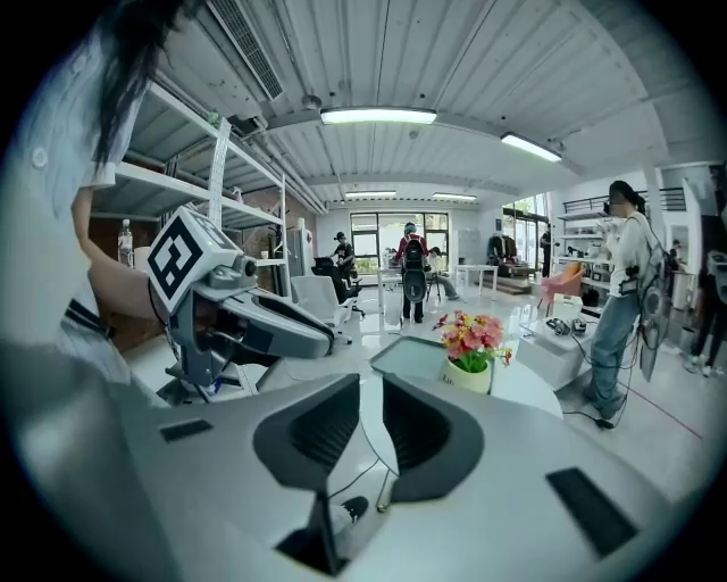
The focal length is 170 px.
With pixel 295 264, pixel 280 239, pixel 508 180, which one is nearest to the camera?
pixel 280 239

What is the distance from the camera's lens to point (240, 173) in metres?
1.189

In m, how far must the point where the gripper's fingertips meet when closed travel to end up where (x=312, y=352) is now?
0.046

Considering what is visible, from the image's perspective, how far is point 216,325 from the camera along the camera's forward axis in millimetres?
116

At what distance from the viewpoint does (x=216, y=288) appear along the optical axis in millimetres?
119

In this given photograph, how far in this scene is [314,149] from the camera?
233.2cm

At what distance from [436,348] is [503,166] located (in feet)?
13.622

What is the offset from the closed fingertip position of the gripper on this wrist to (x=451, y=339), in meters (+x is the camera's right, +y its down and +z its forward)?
(0.172, 0.048, 0.207)

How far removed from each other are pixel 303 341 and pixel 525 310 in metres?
3.744

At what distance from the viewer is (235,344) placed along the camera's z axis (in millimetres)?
123

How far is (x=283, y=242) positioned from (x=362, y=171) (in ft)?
8.739

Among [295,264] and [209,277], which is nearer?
[209,277]

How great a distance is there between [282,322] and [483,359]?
0.404 meters

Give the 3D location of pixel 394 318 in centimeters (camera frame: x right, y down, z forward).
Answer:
(43.3, 49.9, 273.9)

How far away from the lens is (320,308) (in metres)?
1.741

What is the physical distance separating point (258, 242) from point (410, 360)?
2515 mm

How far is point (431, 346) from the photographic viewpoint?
596 millimetres

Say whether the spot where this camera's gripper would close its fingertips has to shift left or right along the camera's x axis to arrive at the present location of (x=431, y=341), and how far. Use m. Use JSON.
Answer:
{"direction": "right", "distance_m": 0.243}

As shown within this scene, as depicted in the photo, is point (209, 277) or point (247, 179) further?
point (247, 179)

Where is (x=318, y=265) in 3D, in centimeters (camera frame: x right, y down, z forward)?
(-70.2, -32.3, 237.1)

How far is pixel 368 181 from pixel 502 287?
13.997 feet

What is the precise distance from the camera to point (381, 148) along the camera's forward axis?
2.459 m

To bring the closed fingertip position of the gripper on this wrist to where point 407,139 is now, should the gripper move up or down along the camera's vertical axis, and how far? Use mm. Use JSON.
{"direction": "up", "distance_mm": 2405}

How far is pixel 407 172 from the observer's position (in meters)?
3.311

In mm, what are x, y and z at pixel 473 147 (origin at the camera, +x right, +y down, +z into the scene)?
(1770, -2379, 2134)

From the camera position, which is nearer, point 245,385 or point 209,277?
point 209,277

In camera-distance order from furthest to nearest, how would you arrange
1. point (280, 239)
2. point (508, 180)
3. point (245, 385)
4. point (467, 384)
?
1. point (508, 180)
2. point (280, 239)
3. point (245, 385)
4. point (467, 384)
